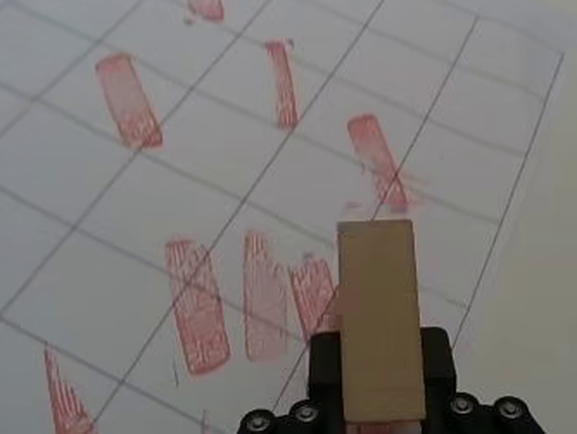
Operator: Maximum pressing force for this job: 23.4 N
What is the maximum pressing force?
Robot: 23.4 N
Operator: Depth reading at the spot at pixel (x=102, y=358)? Use cm.
Robot: 19.0cm
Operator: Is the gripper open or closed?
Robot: The gripper is closed around a tan block.
Operator: camera-to-spot at pixel (x=251, y=299) minus camera-to-stamp located at (x=379, y=289)? Use cm.
Robot: 3.9cm
Operator: Range to the spot at pixel (x=567, y=90)? Use cm.
Robot: 23.7cm
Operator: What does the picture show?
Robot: A black gripper holds a tan rectangular block over white paper with grid lines and several red rectangular marks.
Operator: Please compare the spot at pixel (x=432, y=308) and the spot at pixel (x=123, y=37) and say which is nearer to the camera.
Robot: The spot at pixel (x=432, y=308)
